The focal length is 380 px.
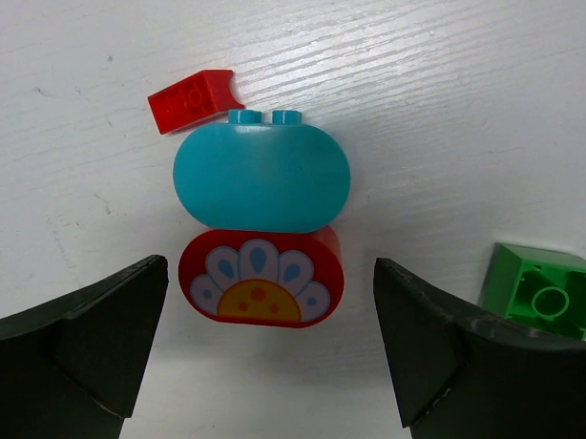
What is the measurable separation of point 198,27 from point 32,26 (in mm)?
73

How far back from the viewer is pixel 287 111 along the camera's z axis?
0.471 feet

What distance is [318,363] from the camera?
183 millimetres

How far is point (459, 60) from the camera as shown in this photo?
144 mm

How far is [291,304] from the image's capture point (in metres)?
0.144

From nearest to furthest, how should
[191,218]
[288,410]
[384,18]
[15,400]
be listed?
[15,400], [384,18], [191,218], [288,410]

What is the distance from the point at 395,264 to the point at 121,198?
0.124 metres

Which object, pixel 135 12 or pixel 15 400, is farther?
pixel 135 12

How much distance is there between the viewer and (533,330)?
0.261ft

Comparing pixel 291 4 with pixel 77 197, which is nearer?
pixel 291 4

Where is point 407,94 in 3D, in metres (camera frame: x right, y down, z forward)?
(0.045, -0.049, 0.149)

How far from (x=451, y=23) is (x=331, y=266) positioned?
10.2cm

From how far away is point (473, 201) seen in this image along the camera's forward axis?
0.157 metres

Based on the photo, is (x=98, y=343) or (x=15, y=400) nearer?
(x=15, y=400)

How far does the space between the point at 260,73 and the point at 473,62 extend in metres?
0.083

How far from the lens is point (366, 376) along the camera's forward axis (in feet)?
0.597

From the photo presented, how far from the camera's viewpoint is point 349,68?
5.84 inches

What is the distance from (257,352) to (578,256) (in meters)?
0.149

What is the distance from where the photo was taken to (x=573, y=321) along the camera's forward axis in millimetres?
145

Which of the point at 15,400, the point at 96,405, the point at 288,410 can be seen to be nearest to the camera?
the point at 15,400

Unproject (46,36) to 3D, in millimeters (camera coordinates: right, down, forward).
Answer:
(-105, -78, 156)

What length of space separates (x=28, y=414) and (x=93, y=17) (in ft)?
0.493

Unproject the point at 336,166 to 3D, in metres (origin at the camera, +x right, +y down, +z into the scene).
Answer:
(0.015, -0.018, 0.131)
